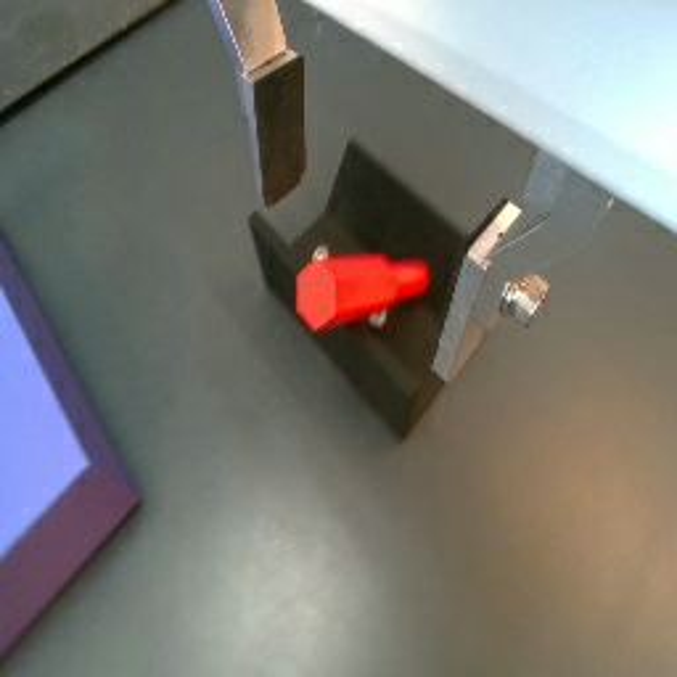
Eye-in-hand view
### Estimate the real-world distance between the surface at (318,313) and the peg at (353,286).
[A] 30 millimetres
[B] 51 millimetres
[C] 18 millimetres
[C] 18 millimetres

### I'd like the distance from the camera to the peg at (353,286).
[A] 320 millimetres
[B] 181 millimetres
[B] 181 millimetres

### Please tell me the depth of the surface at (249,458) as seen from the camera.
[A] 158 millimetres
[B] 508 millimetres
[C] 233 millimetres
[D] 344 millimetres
[C] 233 millimetres

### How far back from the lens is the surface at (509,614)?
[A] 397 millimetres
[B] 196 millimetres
[B] 196 millimetres

